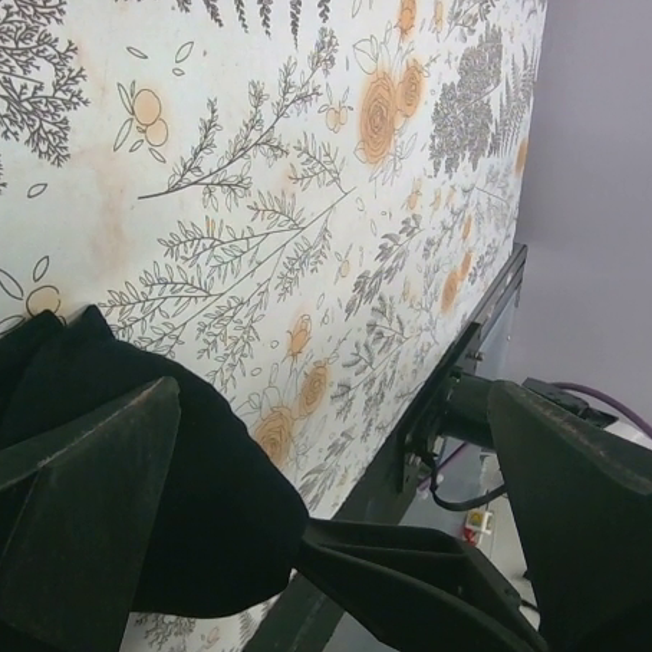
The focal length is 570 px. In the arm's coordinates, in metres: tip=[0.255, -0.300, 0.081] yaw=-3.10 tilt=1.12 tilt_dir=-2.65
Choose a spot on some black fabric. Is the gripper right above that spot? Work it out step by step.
Black fabric: pixel (230, 519)
Spot straight below the gripper: (144, 334)
Offset right in the picture ≈ -0.016 m (measured parallel to the ground, though from here the point appears right of the landing spot)
Offset up in the picture ≈ -0.045 m
Picture right, in the arm's axes = (cos(yaw), sin(yaw)) = (cos(-3.10), sin(-3.10)) = (-0.999, -0.042)
Picture up, in the arm's axes = (-sin(yaw), cos(yaw)) = (0.042, -0.999)
Move = offset right × picture right + offset up × picture up = -0.016 × (-0.999, -0.042) + (-0.045) × (0.042, -0.999) = (0.014, 0.046) m
Goal = tip + move = (0.255, -0.300) + (0.014, 0.046) = (0.269, -0.254) m
Length of the move = √(0.014² + 0.046²) = 0.048 m
Lined up (within 0.02 m)? 0.048 ≥ 0.02, so no
